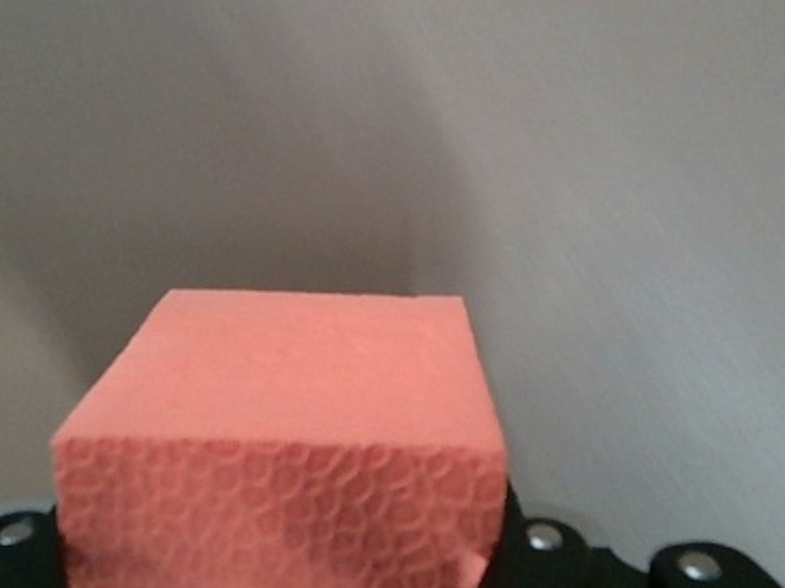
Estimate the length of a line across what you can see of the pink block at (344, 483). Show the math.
Actual size ≈ 5.9 cm
Edges: (56, 483), (503, 483)
Apparent size = 503 - 56 = 447 px
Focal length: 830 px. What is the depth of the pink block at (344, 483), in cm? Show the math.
Distance from the camera = focal length · actual size / apparent size = 830 · 5.9 / 447 = 11.0 cm
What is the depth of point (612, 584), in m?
0.111
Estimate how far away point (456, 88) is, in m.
0.180
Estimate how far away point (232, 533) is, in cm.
10.8
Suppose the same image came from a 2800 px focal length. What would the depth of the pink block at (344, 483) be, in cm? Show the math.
Distance from the camera = focal length · actual size / apparent size = 2800 · 5.9 / 447 = 37.0 cm
